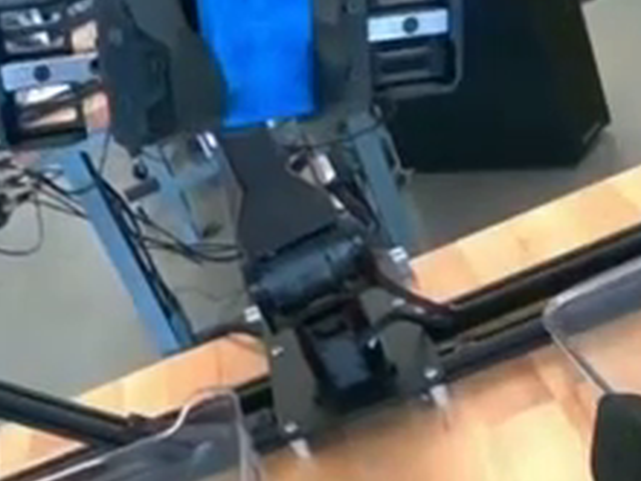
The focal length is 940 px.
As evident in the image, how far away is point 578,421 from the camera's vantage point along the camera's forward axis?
609 millimetres

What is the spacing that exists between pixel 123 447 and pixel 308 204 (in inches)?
8.84

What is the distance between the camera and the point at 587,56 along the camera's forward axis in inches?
105.05

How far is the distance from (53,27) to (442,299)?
46.7 cm

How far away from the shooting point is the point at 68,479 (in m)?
0.699

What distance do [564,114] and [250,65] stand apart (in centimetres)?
234.1

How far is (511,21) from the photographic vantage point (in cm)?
247.8

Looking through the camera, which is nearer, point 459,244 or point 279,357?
point 279,357

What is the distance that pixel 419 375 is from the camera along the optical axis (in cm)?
67.4

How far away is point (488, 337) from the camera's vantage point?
27.18 inches

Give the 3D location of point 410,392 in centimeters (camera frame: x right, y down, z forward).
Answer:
(6.2, 10.8, 67.3)

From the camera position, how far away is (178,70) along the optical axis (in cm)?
33.8

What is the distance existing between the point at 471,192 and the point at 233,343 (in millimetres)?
1922

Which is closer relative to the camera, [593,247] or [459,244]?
[593,247]

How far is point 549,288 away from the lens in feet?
2.381

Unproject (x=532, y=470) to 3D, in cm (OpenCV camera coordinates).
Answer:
(12.8, 14.2, 58.5)

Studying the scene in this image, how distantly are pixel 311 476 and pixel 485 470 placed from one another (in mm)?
124

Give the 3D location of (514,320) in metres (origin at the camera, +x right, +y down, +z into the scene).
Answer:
(0.140, 0.059, 0.702)

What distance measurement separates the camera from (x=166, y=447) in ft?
2.214

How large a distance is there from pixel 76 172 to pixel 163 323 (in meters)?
0.399
